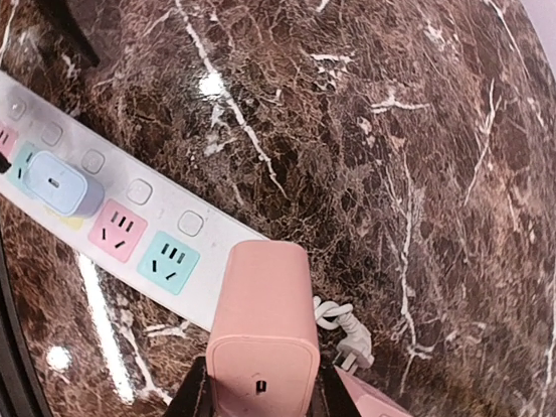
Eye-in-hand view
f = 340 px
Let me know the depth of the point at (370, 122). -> Around 29.8 cm
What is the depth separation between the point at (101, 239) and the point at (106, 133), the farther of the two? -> Around 3.4 cm
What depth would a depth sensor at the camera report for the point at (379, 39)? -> Around 31.0 cm
